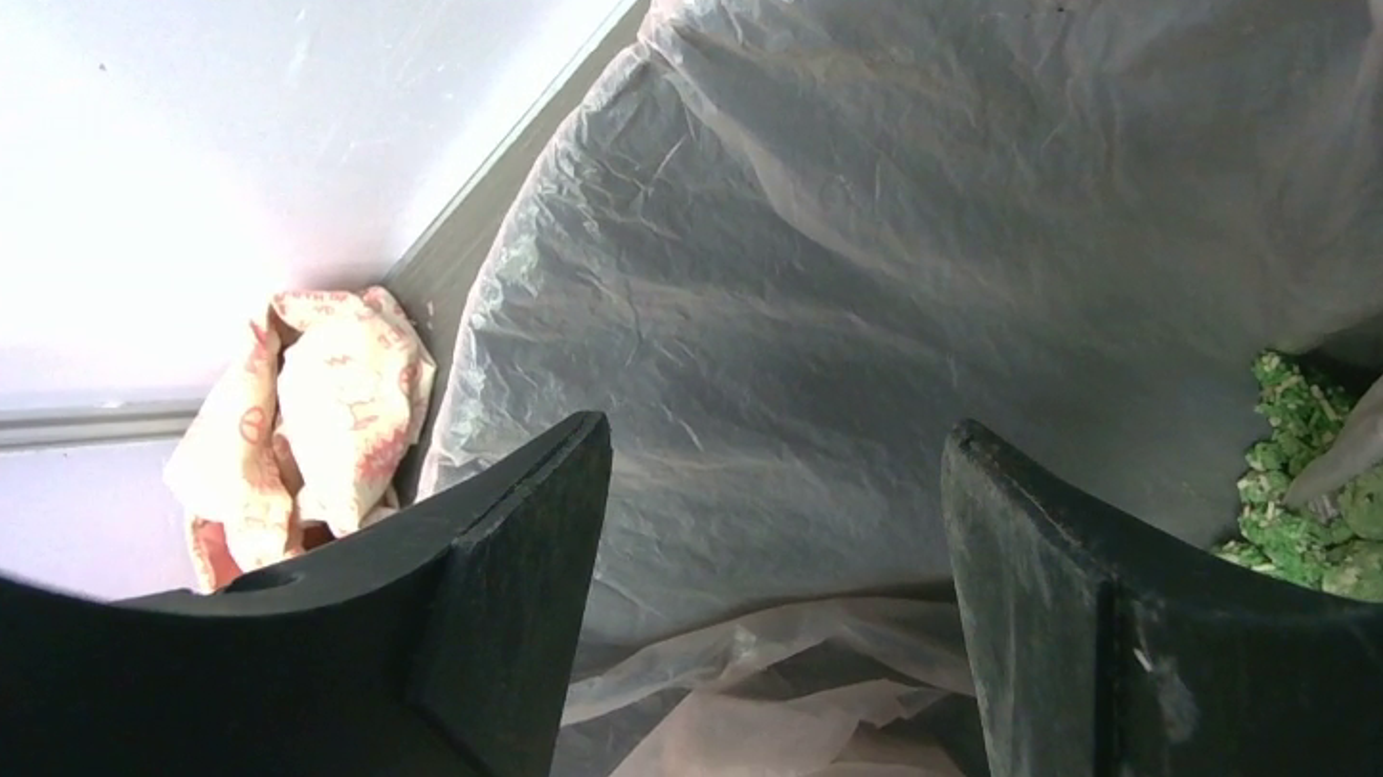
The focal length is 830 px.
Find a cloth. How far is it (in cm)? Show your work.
Pixel: (305, 429)
Opposite edges: (166, 476), (432, 364)
Size in the image = sqrt((432 - 166)^2 + (476 - 364)^2) = 289 px
Real size ≈ 24.4 cm
Depth = focal length * real size / size in the image = 830 * 24.4 / 289 = 70.1 cm
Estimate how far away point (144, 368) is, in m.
0.76
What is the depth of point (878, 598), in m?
0.22
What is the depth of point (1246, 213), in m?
0.15
